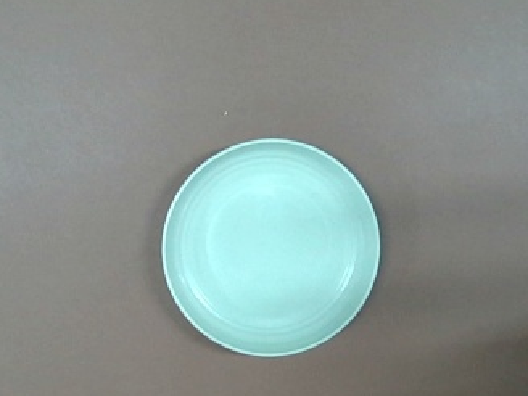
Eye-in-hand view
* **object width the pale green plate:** 0.185 m
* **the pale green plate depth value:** 0.545 m
